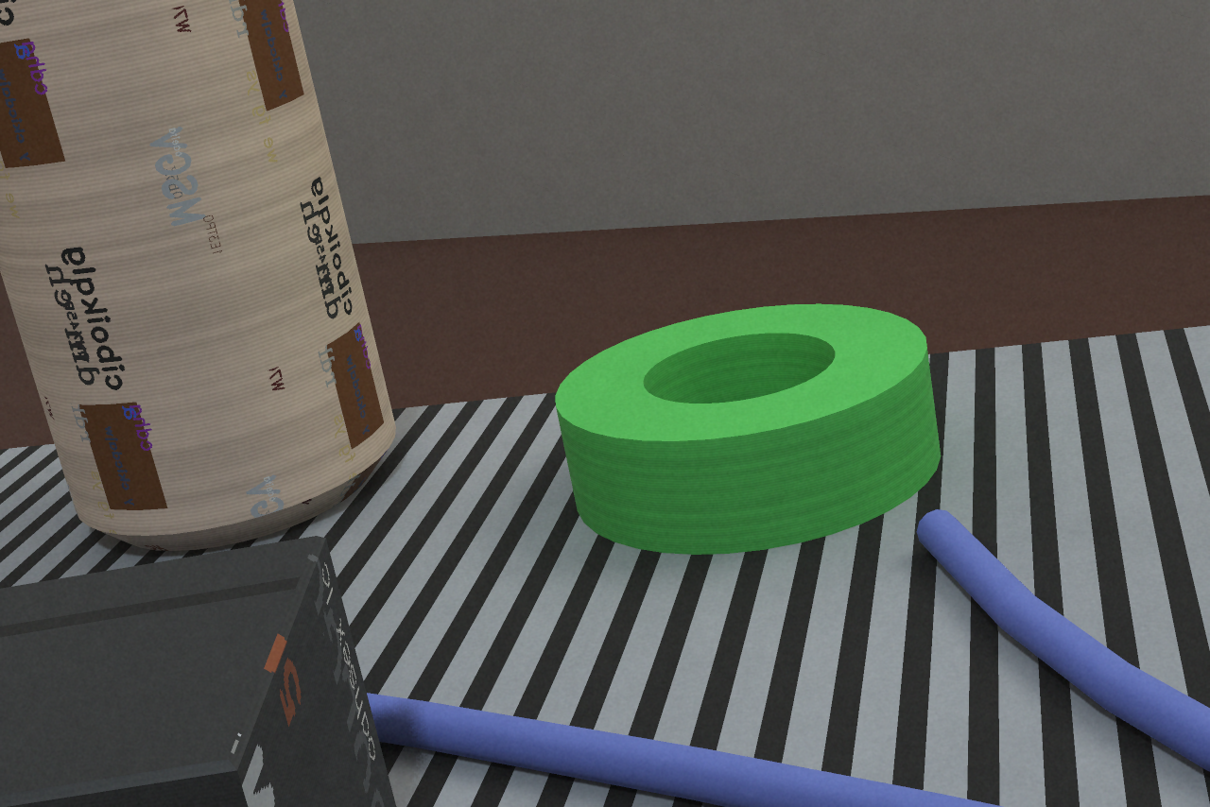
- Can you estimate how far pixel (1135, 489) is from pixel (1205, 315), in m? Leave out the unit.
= 2.29
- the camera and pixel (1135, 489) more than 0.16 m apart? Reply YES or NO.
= YES
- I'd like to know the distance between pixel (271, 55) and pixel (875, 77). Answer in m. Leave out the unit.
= 2.94
